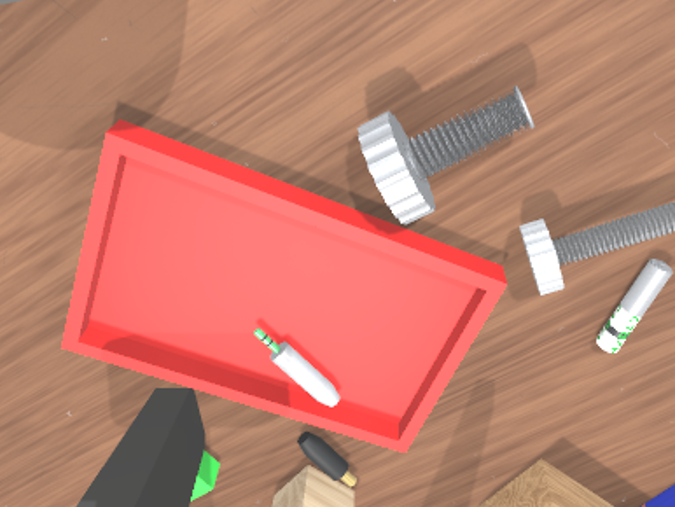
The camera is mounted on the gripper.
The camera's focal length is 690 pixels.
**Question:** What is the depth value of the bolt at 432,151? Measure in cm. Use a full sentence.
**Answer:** The camera is separated from the bolt at 432,151 by 24 centimetres.

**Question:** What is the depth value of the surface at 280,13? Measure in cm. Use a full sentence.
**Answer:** The camera is separated from the surface at 280,13 by 24 centimetres.

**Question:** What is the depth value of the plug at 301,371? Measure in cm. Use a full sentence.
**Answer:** The camera is separated from the plug at 301,371 by 30 centimetres.

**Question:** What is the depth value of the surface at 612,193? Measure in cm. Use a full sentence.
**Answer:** The camera is separated from the surface at 612,193 by 26 centimetres.

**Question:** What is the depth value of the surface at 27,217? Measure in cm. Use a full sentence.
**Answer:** The camera is separated from the surface at 27,217 by 29 centimetres.

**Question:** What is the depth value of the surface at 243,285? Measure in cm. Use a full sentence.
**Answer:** The camera is separated from the surface at 243,285 by 29 centimetres.

